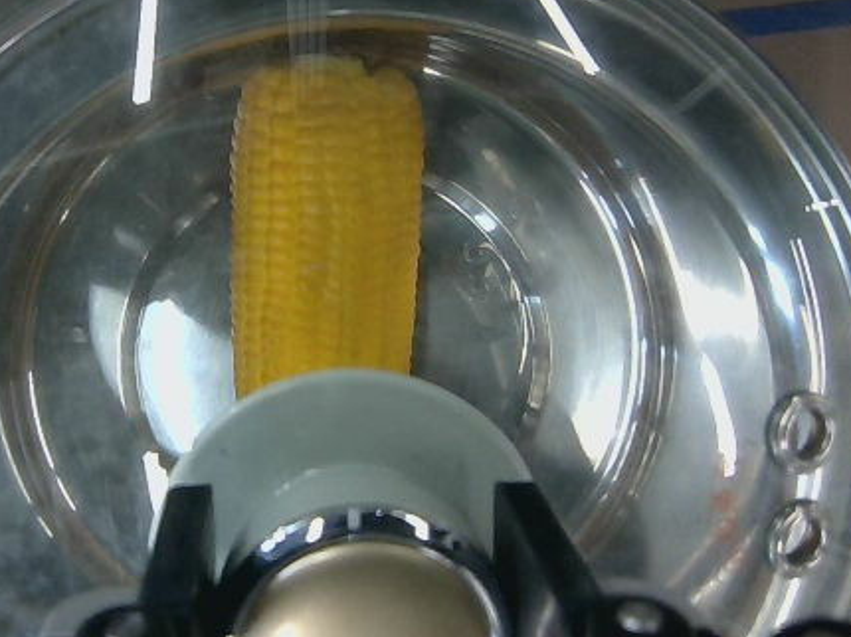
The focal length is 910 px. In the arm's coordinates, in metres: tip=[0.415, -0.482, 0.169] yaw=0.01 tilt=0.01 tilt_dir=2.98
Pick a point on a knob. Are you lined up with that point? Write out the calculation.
Knob: pixel (367, 616)
Going straight down, the gripper lands at: (353, 533)
Error right in the picture ≈ 0.000 m
Error up in the picture ≈ 0.002 m
Picture right, in the arm's axes = (cos(yaw), sin(yaw)) = (cos(0.01), sin(0.01)) = (1.000, 0.010)
Picture up, in the arm's axes = (-sin(yaw), cos(yaw)) = (-0.010, 1.000)
Move = error right × picture right + error up × picture up = 0.000 × (1.000, 0.010) + 0.002 × (-0.010, 1.000) = (0.000, 0.002) m
New position = tip + move = (0.415, -0.482) + (0.000, 0.002) = (0.415, -0.480) m
Length of the move = √(0.000² + 0.002²) = 0.002 m
Lined up (within 0.02 m)? 0.002 < 0.02, so yes
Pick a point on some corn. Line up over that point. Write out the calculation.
Corn: pixel (327, 214)
Going straight down, the gripper lands at: (353, 533)
Error right in the picture ≈ -0.002 m
Error up in the picture ≈ 0.048 m
Picture right, in the arm's axes = (cos(yaw), sin(yaw)) = (cos(0.01), sin(0.01)) = (1.000, 0.010)
Picture up, in the arm's axes = (-sin(yaw), cos(yaw)) = (-0.010, 1.000)
Move = error right × picture right + error up × picture up = -0.002 × (1.000, 0.010) + 0.048 × (-0.010, 1.000) = (-0.002, 0.048) m
New position = tip + move = (0.415, -0.482) + (-0.002, 0.048) = (0.413, -0.434) m
Length of the move = √((-0.002)² + 0.048²) = 0.048 m
Lined up before the move (within 0.02 m)? 0.048 ≥ 0.02, so no
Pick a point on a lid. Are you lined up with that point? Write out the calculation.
Lid: pixel (2, 317)
Going straight down, the gripper lands at: (353, 533)
Error right in the picture ≈ -0.088 m
Error up in the picture ≈ 0.021 m
Picture right, in the arm's axes = (cos(yaw), sin(yaw)) = (cos(0.01), sin(0.01)) = (1.000, 0.010)
Picture up, in the arm's axes = (-sin(yaw), cos(yaw)) = (-0.010, 1.000)
Move = error right × picture right + error up × picture up = -0.088 × (1.000, 0.010) + 0.021 × (-0.010, 1.000) = (-0.088, 0.020) m
New position = tip + move = (0.415, -0.482) + (-0.088, 0.020) = (0.327, -0.462) m
Length of the move = √((-0.088)² + 0.020²) = 0.090 m
Lined up (within 0.02 m)? 0.090 ≥ 0.02, so no
